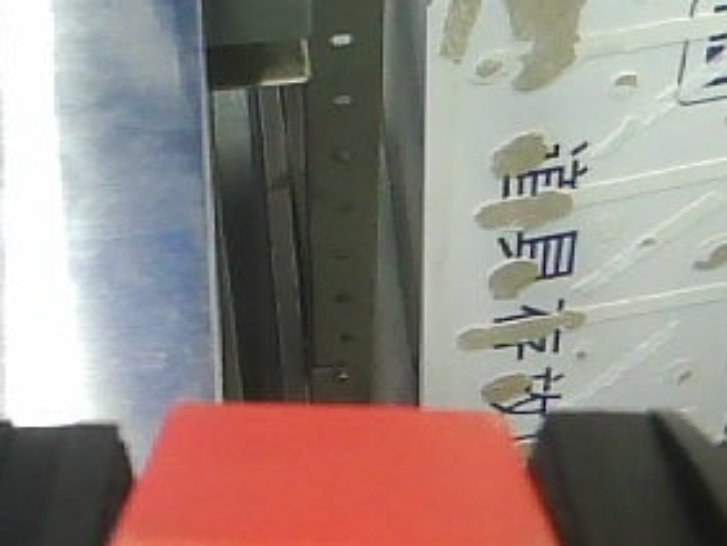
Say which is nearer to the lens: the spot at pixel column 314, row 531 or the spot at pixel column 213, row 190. spot at pixel column 314, row 531
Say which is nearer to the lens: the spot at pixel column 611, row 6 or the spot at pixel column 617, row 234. spot at pixel column 611, row 6
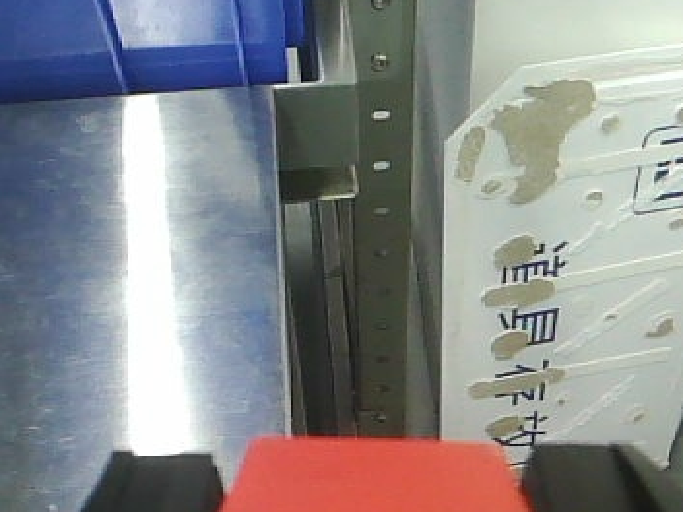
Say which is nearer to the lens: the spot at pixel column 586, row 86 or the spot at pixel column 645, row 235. spot at pixel column 586, row 86
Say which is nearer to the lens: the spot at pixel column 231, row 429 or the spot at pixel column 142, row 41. spot at pixel column 231, row 429
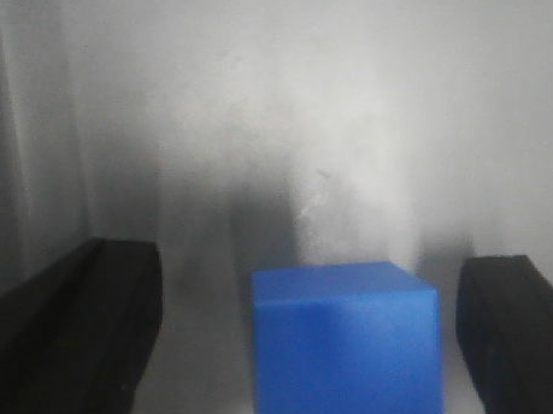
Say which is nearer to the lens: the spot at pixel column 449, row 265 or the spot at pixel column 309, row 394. spot at pixel column 309, row 394
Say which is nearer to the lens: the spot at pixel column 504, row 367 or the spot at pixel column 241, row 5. spot at pixel column 504, row 367
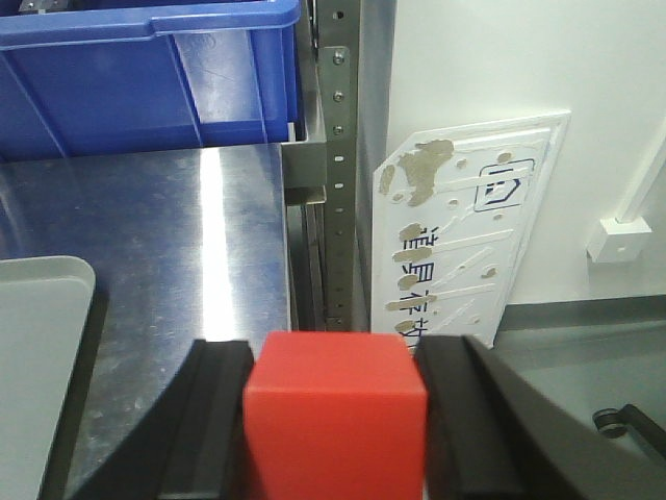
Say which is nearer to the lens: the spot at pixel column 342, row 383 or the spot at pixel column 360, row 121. spot at pixel column 342, row 383
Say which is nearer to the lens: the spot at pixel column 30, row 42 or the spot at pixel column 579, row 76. spot at pixel column 30, row 42
